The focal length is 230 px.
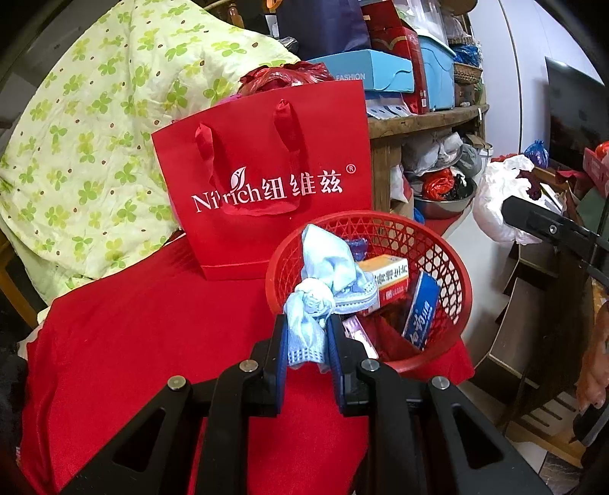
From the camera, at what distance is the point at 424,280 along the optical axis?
0.857 ft

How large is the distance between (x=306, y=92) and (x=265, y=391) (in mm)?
325

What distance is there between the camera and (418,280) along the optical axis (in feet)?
0.864

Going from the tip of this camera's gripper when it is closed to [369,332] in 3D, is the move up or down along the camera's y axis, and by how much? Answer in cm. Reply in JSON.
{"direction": "down", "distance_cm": 4.9}

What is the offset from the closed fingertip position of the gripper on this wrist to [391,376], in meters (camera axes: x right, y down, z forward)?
(0.032, 0.006, -0.059)

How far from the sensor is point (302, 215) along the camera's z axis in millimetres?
377

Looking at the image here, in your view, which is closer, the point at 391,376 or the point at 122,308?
the point at 391,376

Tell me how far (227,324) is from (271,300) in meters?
0.204

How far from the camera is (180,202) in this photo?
1.245 ft

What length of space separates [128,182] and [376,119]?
95.5 centimetres

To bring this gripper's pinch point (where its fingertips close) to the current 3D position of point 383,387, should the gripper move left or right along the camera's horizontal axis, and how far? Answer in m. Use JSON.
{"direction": "right", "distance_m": 0.027}

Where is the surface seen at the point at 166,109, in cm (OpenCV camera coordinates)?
(-44.7, -49.6, 54.7)

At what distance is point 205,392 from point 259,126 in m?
0.325

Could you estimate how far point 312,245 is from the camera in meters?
0.131

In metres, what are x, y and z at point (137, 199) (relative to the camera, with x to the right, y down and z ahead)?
(-0.685, -0.254, 0.764)

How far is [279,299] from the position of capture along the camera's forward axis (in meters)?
0.247

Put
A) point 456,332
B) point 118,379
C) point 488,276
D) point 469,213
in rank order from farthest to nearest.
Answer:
point 469,213
point 488,276
point 118,379
point 456,332

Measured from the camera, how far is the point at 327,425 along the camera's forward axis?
0.242 meters

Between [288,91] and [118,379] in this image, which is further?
[118,379]

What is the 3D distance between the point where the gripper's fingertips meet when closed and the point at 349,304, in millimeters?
30

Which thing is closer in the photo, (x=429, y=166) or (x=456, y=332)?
(x=456, y=332)

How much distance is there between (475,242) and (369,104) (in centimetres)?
97.1

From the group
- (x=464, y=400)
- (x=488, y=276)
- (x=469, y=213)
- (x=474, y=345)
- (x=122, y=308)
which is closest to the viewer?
(x=464, y=400)

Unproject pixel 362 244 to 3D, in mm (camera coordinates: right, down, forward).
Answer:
(82, -24, 318)

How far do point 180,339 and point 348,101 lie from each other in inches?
19.05

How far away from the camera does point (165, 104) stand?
52.7 centimetres

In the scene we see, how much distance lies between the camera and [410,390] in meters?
0.068
